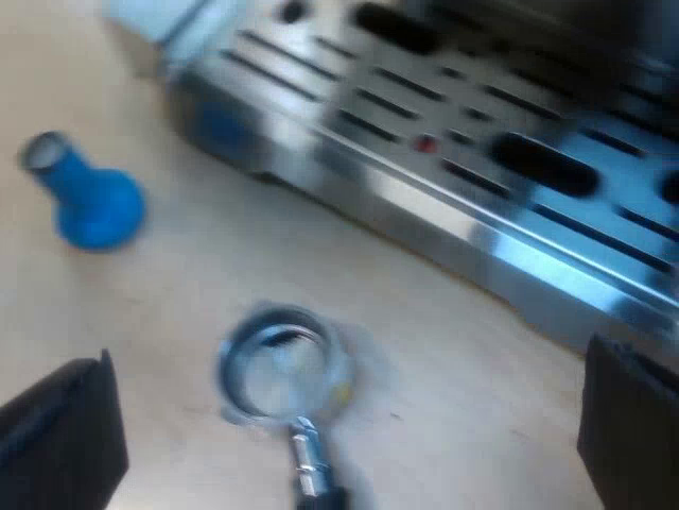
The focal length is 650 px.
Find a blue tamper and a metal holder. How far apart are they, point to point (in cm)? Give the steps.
Blue tamper: at (91, 202), depth ≈ 35.2 cm
Metal holder: at (285, 367), depth ≈ 33.5 cm
Offset in the image plane ≈ 13.7 cm
Depth offset = 35.2 - 33.5 = 1.7 cm
Total distance = √(offset in the image plane² + depth offset²) = √(13.7² + 1.7²) = 13.8 cm
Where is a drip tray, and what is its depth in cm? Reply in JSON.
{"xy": [477, 181], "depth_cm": 30.4}
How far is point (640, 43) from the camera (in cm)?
31.6
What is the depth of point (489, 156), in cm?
30.8
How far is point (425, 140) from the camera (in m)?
0.315
